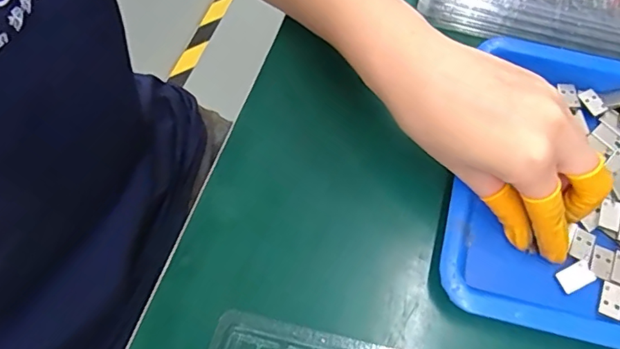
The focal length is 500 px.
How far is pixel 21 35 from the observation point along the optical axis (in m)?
0.239

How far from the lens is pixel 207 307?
0.284 meters

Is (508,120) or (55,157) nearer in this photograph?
(508,120)

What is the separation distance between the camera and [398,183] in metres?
0.304

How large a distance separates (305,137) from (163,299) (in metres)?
0.120

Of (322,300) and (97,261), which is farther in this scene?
(97,261)

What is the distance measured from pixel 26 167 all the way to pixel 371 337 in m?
0.191

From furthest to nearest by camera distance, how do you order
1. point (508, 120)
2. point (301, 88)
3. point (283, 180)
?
point (301, 88), point (283, 180), point (508, 120)

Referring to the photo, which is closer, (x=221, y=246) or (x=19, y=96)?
(x=19, y=96)

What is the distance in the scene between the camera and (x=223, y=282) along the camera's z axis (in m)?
0.287

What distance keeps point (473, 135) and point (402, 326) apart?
11.3cm

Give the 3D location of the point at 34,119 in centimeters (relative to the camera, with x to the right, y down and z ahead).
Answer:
(-13.1, -2.8, 26.5)

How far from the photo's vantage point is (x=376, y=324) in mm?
274

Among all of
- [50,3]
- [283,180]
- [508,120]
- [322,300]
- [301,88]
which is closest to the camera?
[508,120]

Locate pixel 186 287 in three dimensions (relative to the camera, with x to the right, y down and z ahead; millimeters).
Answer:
(-63, 58, 288)

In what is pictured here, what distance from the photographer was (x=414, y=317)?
27.5 cm

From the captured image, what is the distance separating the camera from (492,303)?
249 mm

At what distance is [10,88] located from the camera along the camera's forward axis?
0.246 metres

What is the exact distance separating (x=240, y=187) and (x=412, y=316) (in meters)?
0.123

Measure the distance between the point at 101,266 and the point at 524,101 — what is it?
28.2 cm

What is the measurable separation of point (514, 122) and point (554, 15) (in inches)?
5.17

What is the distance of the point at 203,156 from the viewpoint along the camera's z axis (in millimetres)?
465

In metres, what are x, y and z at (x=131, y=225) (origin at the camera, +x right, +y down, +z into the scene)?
(-0.120, 0.033, 0.378)
